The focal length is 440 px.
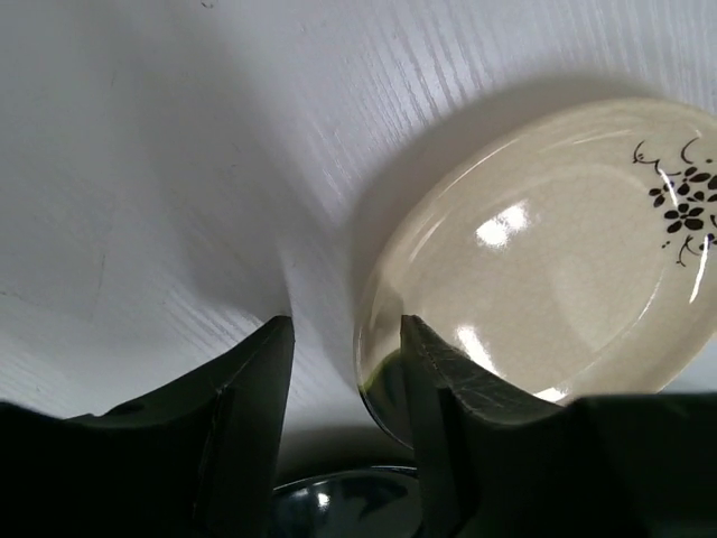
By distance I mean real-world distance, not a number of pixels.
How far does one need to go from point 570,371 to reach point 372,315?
102 mm

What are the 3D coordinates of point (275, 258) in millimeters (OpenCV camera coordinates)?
(-26, -5, 133)

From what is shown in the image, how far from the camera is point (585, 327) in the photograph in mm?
178

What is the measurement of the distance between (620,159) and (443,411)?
0.109 m

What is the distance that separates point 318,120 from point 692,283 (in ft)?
0.540

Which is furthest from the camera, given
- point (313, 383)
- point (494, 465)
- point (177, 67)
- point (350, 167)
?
point (313, 383)

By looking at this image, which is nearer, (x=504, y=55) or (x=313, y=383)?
(x=504, y=55)

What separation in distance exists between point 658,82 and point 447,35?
0.225ft

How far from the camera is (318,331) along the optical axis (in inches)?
5.96

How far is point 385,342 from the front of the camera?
0.154 meters

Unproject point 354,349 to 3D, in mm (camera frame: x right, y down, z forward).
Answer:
(-3, 26, 154)

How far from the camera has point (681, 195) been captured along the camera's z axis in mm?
149

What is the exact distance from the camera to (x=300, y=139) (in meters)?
0.116

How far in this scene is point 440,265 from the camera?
0.481 feet

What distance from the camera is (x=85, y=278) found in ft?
0.408

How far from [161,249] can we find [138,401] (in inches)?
2.27

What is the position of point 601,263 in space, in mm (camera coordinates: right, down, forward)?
(89, -4, 161)

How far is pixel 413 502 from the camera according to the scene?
0.196 metres

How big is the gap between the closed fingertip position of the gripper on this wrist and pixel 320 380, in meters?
0.029

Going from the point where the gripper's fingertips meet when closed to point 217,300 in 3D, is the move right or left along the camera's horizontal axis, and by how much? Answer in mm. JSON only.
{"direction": "left", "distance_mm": 39}

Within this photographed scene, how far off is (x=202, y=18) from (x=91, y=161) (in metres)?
0.045

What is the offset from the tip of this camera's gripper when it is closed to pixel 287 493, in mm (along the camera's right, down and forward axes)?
(-24, 70, 23)

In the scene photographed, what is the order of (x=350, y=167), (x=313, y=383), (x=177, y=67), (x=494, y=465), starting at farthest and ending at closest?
(x=313, y=383), (x=350, y=167), (x=177, y=67), (x=494, y=465)

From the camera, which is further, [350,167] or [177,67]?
[350,167]

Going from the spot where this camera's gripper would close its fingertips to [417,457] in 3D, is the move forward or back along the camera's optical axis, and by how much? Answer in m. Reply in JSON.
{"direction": "back", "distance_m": 0.030}

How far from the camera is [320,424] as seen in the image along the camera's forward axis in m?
0.176

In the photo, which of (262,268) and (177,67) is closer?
(177,67)
